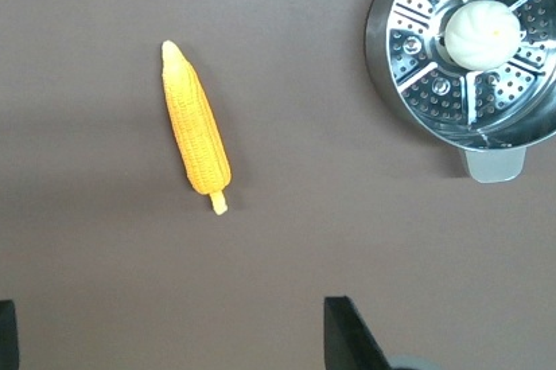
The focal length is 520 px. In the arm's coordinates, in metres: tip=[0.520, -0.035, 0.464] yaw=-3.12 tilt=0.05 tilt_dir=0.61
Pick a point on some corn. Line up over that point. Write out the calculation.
Corn: at (195, 131)
Going straight down, the gripper lands at: (207, 116)
Error right in the picture ~ -0.012 m
Error up in the picture ~ -0.015 m
Picture right, in the arm's axes = (cos(yaw), sin(yaw)) = (cos(-3.12), sin(-3.12)) = (-1.000, -0.022)
Picture up, in the arm's axes = (-sin(yaw), cos(yaw)) = (0.022, -1.000)
Move = error right * picture right + error up * picture up = -0.012 * (-1.000, -0.022) + (-0.015) * (0.022, -1.000) = (0.012, 0.015) m
Target = tip + move = (0.520, -0.035) + (0.012, 0.015) = (0.532, -0.020) m
Distance to move = sqrt(0.012**2 + 0.015**2) = 0.019 m
Lined up before moving (within 0.02 m)? 0.019 < 0.02, so yes
